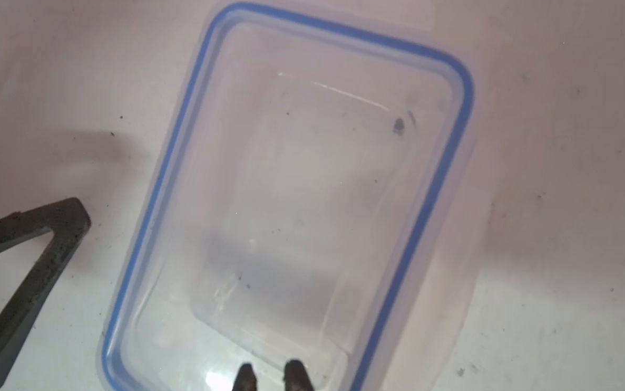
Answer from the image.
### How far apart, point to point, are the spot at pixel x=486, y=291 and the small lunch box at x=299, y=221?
Around 78 millimeters, point to point.

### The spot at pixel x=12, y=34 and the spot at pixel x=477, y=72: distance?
About 261 millimeters, straight-line.

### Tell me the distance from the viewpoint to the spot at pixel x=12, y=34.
197 millimeters from the camera.

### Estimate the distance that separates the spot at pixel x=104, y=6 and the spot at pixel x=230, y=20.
Estimated: 80 millimeters.

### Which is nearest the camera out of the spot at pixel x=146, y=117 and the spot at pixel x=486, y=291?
Pretty sure it's the spot at pixel x=486, y=291.

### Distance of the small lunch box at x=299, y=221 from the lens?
It's about 162 millimeters away.

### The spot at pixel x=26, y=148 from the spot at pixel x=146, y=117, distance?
Just about 87 millimeters.

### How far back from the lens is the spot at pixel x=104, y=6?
183 millimeters or so.

